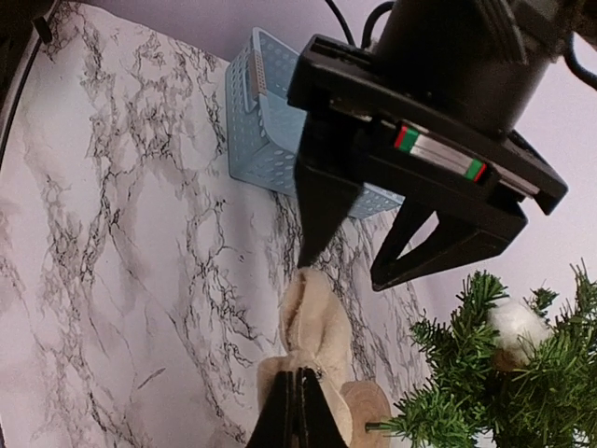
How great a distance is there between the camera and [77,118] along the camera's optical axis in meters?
0.24

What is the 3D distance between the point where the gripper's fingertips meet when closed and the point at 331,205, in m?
0.06

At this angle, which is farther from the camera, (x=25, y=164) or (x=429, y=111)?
(x=25, y=164)

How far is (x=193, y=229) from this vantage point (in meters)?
0.30

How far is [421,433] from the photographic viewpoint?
6.40 inches

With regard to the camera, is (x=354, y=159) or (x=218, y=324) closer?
(x=354, y=159)

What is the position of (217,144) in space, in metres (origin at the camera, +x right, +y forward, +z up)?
(-0.086, 0.365, 0.091)

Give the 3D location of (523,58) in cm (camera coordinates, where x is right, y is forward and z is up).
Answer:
(6.2, 6.2, 4.3)

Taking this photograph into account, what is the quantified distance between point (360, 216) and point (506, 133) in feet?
1.44

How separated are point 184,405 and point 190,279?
0.11 meters

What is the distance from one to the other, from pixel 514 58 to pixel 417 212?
3.87 inches

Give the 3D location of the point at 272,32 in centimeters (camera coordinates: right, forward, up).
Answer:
(-2.9, 46.1, 30.7)

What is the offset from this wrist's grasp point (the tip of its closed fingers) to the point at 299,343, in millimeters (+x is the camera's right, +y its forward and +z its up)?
(2, 19, 7)

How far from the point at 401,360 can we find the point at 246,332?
0.31 meters

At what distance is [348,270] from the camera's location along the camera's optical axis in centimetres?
45.6

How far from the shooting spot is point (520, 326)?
161 millimetres

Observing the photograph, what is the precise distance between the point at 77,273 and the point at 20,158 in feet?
0.35

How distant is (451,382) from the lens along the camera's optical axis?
0.648ft

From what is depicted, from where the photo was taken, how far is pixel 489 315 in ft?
0.59

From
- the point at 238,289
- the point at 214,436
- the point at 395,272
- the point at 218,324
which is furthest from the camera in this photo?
the point at 238,289

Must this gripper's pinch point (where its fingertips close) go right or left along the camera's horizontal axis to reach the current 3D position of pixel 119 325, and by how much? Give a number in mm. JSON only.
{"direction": "left", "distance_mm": 131}

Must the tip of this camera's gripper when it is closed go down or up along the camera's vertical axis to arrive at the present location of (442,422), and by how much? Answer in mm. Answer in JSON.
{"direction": "down", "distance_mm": 70}

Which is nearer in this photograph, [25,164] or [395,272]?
[395,272]

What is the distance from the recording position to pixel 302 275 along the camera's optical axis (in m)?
0.14

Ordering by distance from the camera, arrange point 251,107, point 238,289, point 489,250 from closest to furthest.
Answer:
1. point 489,250
2. point 238,289
3. point 251,107

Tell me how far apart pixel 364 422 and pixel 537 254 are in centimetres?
49.6

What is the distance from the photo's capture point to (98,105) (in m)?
0.26
